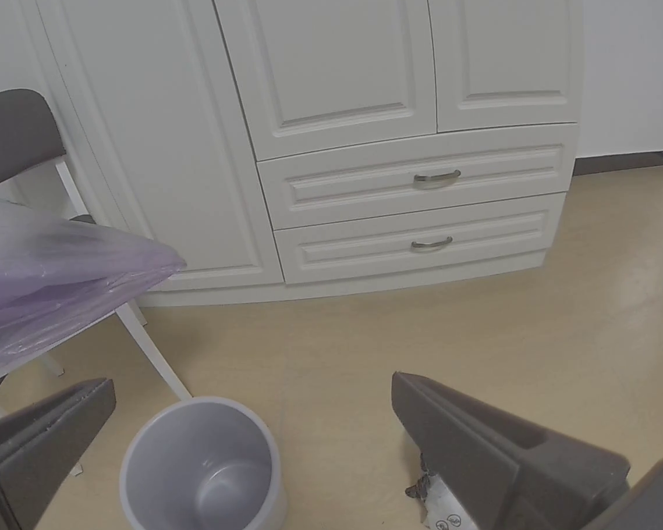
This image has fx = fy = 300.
| the spot at (x=305, y=319) distance from viewpoint (cm) | 86 |
| the spot at (x=427, y=89) or the spot at (x=522, y=273) farther away | spot at (x=522, y=273) |
| farther one between the spot at (x=276, y=390) and the spot at (x=307, y=17) | spot at (x=276, y=390) |
| the spot at (x=307, y=17) ↔ the spot at (x=406, y=144) distance (cm) | 33 |
| depth of the spot at (x=406, y=144) (cm) | 63 |
| depth of the spot at (x=488, y=319) (cm) | 80 |
